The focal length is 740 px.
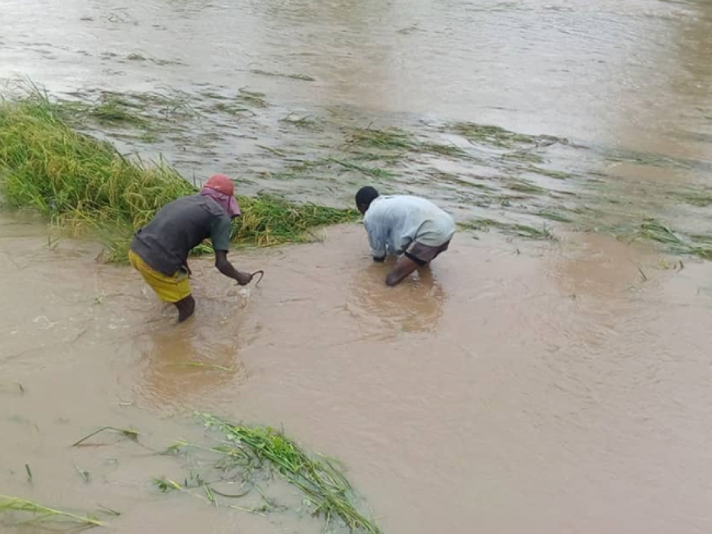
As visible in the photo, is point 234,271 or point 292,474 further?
point 234,271

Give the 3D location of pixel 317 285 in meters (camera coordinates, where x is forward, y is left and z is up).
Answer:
(5.69, 0.30, -0.14)

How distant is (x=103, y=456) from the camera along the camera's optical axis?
12.2 feet

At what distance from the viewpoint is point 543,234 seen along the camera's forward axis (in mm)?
6728

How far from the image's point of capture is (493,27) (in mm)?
17068

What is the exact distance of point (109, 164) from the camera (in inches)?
263

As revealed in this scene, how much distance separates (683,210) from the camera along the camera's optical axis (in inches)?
293

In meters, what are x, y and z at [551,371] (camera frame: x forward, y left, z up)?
(4.86, -1.28, -0.69)

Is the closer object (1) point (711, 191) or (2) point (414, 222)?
(2) point (414, 222)

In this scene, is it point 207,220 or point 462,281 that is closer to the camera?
point 207,220

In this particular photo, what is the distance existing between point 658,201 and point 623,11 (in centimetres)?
1439

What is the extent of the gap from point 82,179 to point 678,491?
507cm

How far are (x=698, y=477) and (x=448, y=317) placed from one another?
1994mm

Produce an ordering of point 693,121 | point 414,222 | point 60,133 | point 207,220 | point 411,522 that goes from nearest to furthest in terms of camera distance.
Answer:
point 411,522, point 207,220, point 414,222, point 60,133, point 693,121

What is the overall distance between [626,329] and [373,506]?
2690 mm

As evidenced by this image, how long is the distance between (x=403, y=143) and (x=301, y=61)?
196 inches

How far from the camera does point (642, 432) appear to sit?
4.33 metres

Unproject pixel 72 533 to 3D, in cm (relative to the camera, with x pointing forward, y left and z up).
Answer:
(324, 126, -118)

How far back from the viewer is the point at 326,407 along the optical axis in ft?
14.2

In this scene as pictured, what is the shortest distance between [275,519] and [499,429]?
1.47m

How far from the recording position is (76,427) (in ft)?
12.8

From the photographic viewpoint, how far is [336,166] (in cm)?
795

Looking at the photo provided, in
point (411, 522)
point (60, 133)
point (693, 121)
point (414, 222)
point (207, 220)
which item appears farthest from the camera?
point (693, 121)
